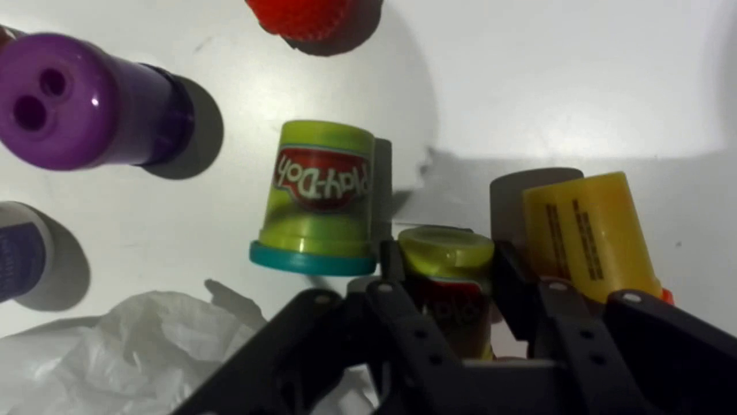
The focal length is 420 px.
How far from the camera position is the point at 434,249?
146 millimetres

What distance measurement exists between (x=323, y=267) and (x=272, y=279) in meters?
0.06

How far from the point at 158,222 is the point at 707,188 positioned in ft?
0.81

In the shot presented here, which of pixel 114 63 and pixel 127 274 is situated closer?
pixel 114 63

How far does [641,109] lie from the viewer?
18.1cm

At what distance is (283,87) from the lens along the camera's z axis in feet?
0.62

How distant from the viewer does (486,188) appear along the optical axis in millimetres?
190

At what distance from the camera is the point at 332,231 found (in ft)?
0.50

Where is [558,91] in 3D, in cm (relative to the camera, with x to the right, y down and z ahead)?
(8.1, -5.1, 18.2)

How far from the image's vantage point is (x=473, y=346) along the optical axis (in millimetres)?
148

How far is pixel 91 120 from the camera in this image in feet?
0.44

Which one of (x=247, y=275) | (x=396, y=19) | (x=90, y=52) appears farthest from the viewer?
(x=247, y=275)

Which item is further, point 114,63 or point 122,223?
point 122,223

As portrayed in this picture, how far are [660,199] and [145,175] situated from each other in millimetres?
234

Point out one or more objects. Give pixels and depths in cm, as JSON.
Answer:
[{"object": "yellow-green cup", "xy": [447, 253], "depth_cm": 14.5}, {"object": "yellow cup", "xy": [589, 231], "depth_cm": 15.1}, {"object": "teal lid", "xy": [313, 260], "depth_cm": 14.9}]

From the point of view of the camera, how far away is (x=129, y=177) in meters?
0.20

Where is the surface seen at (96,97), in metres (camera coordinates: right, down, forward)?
(-0.087, -0.036, 0.135)

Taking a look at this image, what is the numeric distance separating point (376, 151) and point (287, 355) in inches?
4.48
